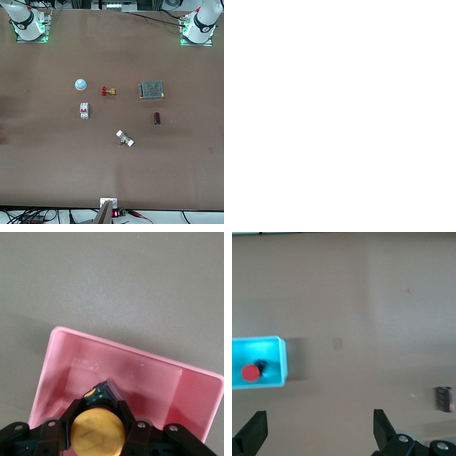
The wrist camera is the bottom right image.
Operator: How far does the hand have to reach forward to get level with the box near (281, 358)? I need it in centimetres. Roughly is fine. Leave out the unit.
Robot: 24
Operator: Check the wrist cam and decide if the hand goes up or down to aim at the box near (281, 358).
Robot: up
Operator: For alignment with the box near (281, 358), would you move the gripper left or right?
Robot: left
